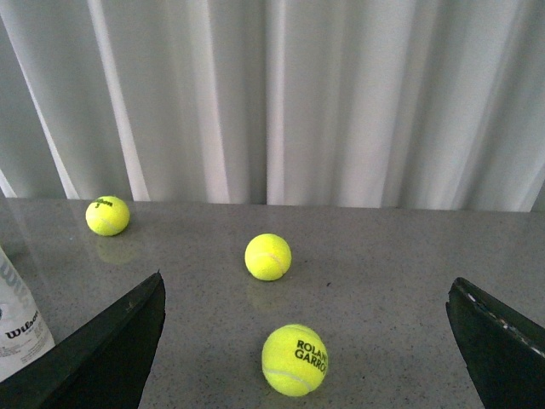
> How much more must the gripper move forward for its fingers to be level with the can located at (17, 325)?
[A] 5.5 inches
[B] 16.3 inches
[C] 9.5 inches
A
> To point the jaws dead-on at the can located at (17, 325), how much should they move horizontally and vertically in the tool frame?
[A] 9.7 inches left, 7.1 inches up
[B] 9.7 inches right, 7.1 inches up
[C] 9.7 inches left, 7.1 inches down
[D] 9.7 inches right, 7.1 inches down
C
